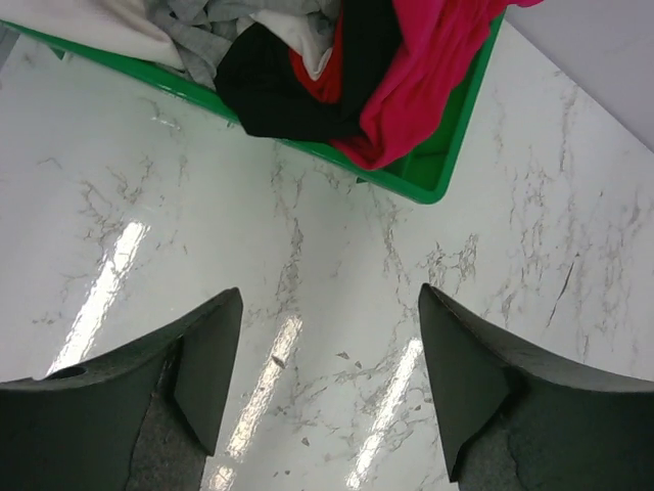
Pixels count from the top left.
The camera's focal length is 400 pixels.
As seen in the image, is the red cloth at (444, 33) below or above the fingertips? above
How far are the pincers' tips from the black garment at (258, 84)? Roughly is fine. 0.19 meters
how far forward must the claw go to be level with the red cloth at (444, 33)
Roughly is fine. 0.20 meters
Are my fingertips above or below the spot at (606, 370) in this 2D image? above
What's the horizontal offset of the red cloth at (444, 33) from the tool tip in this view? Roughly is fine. 0.08 meters right
